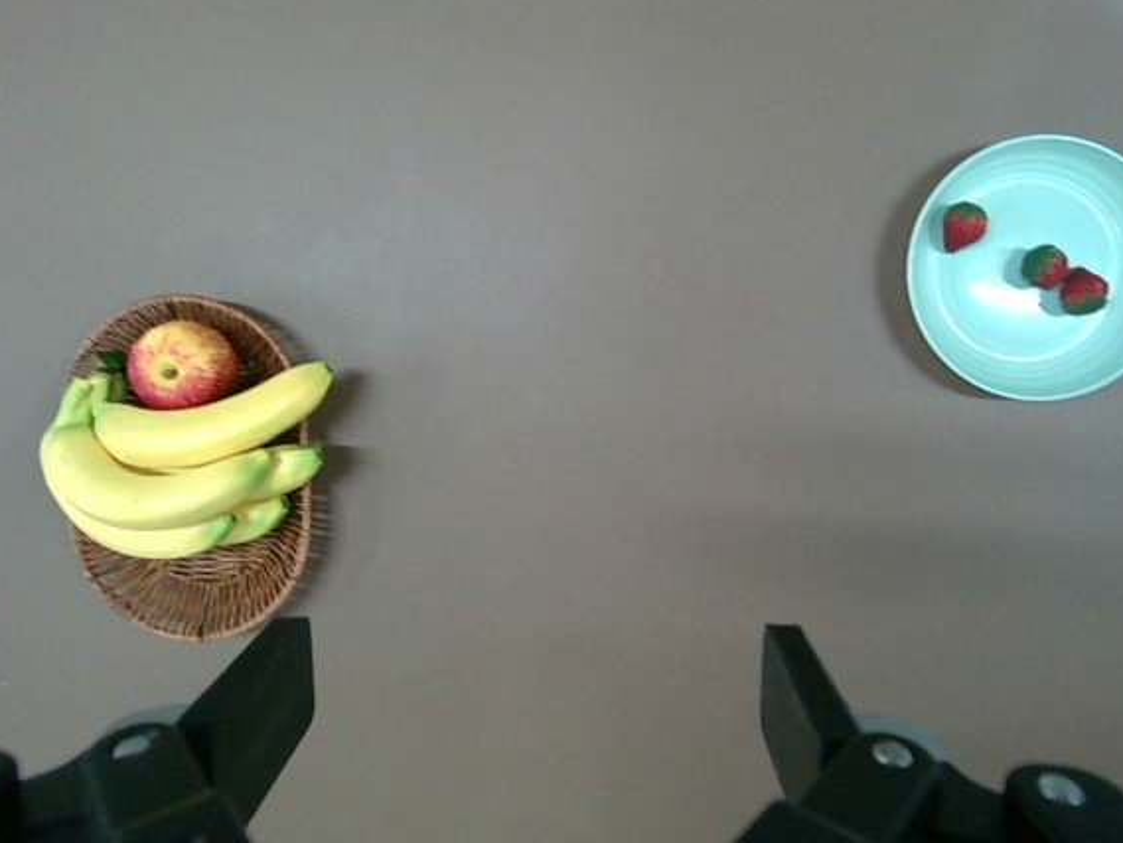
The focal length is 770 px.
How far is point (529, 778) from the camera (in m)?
0.635
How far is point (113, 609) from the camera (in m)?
0.613
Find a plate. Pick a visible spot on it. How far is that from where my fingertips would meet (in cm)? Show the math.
Where the fingertips would meet: at (538, 667), depth ≈ 16.4 cm
Plate: at (1068, 192), depth ≈ 58.0 cm
Ahead = object depth - fingertip depth = 58.0 - 16.4 = 41.6 cm
Right of the fingertips ≈ 37.9 cm
Down from the fingertips ≈ -20.4 cm
Total distance = sqrt(ahead^2 + right^2 + down^2) = sqrt(41.6^2 + 37.9^2 + (-20.4)^2) = 59.9 cm
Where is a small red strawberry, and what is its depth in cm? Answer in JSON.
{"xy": [964, 220], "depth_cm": 56.3}
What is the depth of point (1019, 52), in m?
0.585
